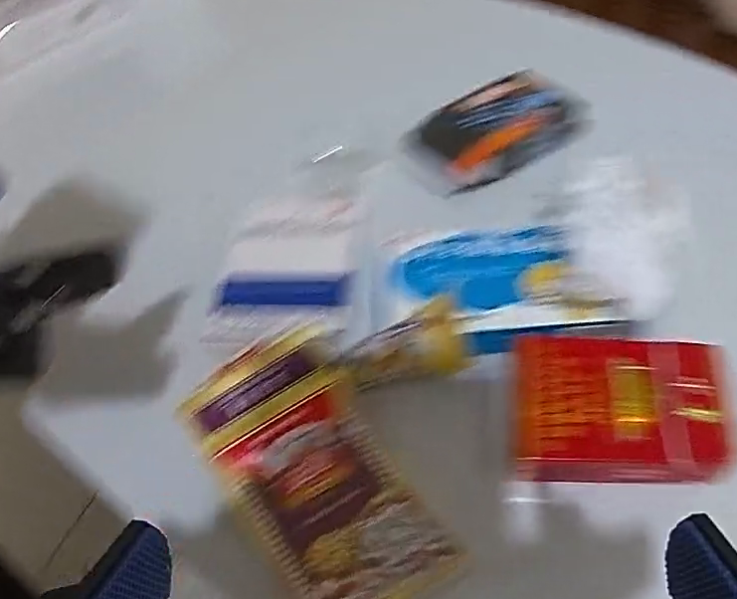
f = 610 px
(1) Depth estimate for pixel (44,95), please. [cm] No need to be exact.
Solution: 46
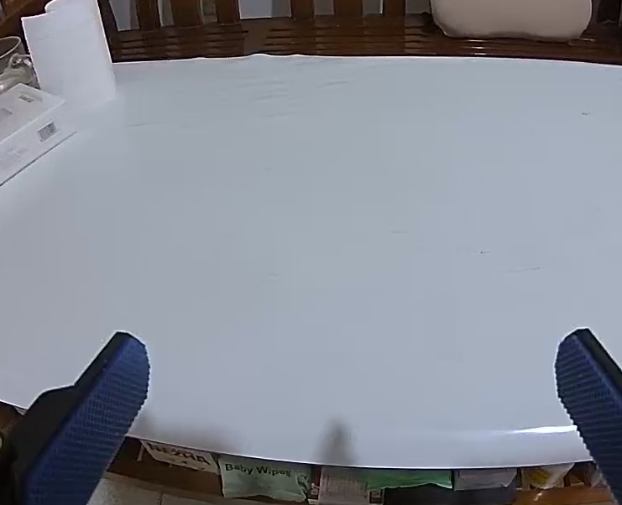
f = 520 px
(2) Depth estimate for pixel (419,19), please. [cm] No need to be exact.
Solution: 124
